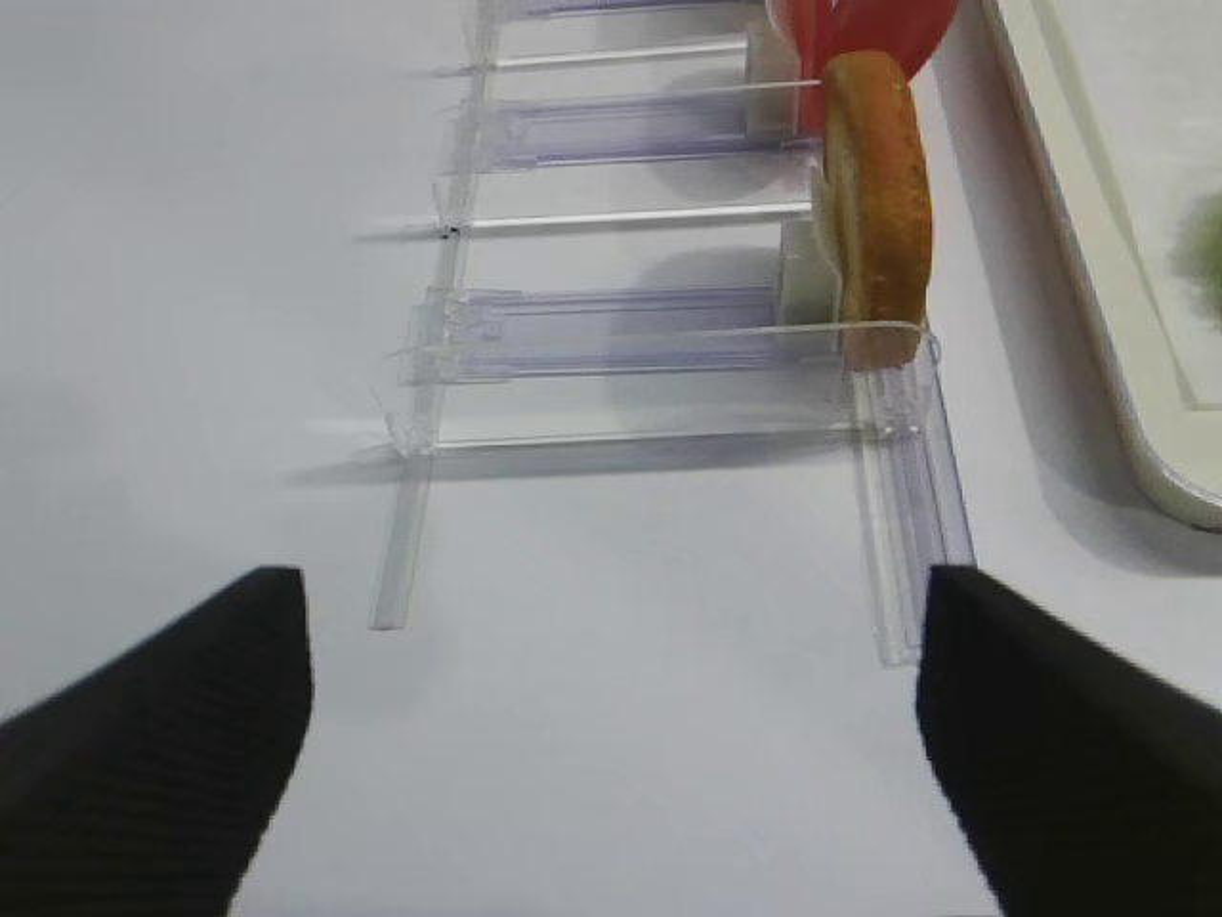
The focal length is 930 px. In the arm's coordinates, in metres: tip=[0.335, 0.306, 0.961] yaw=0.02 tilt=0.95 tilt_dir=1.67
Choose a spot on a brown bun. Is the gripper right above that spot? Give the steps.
Brown bun: pixel (879, 201)
Spot straight below the gripper: (679, 835)
Gap right in the image ~ 0.065 m
Gap up in the image ~ 0.146 m
Image right, in the arm's axes = (cos(yaw), sin(yaw)) = (cos(0.02), sin(0.02)) = (1.000, 0.020)
Image up, in the arm's axes = (-sin(yaw), cos(yaw)) = (-0.020, 1.000)
Move = gap right * image right + gap up * image up = 0.065 * (1.000, 0.020) + 0.146 * (-0.020, 1.000) = (0.062, 0.147) m
New position = tip + move = (0.335, 0.306) + (0.062, 0.147) = (0.397, 0.453) m
Distance to move = sqrt(0.062**2 + 0.147**2) = 0.160 m
Lined up (within 0.02 m)? 0.160 >= 0.02, so no
